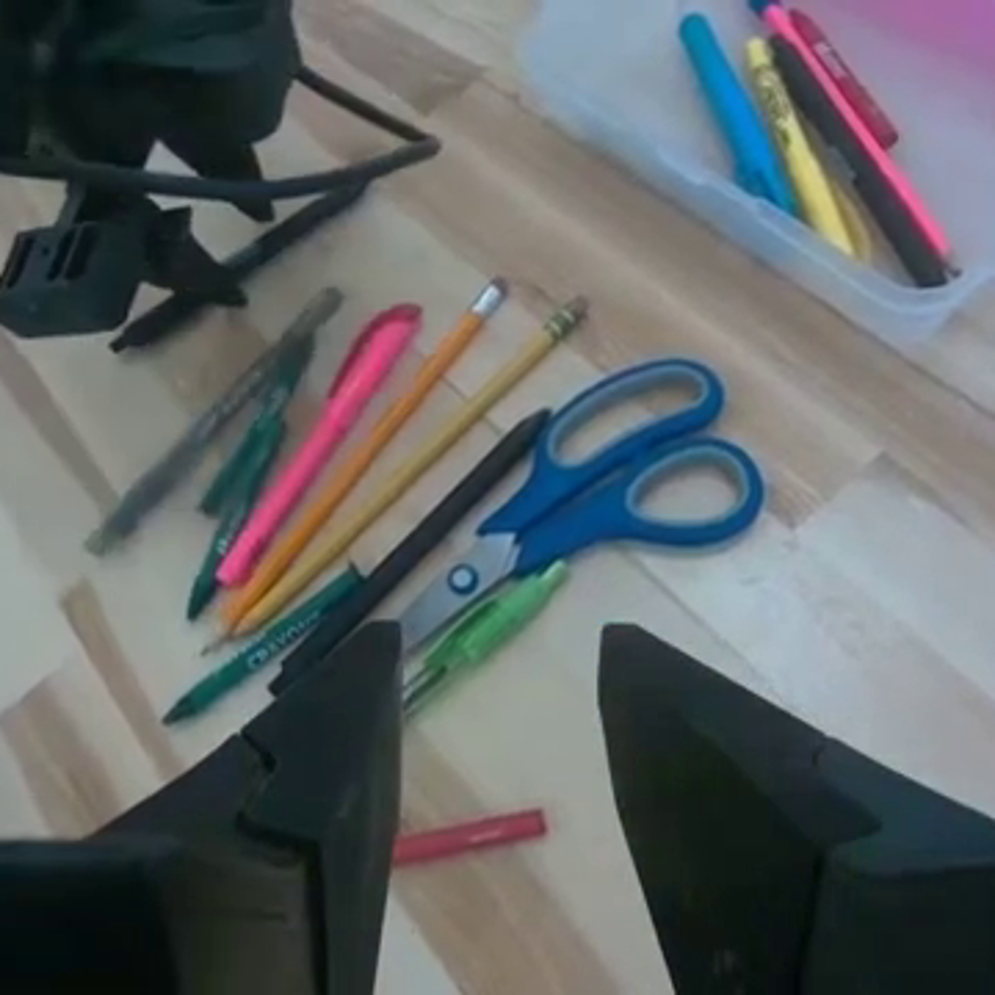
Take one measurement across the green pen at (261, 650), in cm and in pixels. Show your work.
Physical span ≈ 8.7 cm
Edges: (168, 723), (358, 575)
Span in pixels = √((358 - 168)² + (723 - 575)²) = 241 px
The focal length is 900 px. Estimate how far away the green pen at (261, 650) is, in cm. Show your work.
Distance from the camera = focal length × physical span / span in pixels = 900 × 8.7 / 241 = 32.5 cm
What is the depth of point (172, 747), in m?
0.323
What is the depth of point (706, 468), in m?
0.319
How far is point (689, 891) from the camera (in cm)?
8.0
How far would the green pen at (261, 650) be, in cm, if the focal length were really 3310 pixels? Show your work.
Distance from the camera = focal length × physical span / span in pixels = 3310 × 8.7 / 241 = 119.5 cm
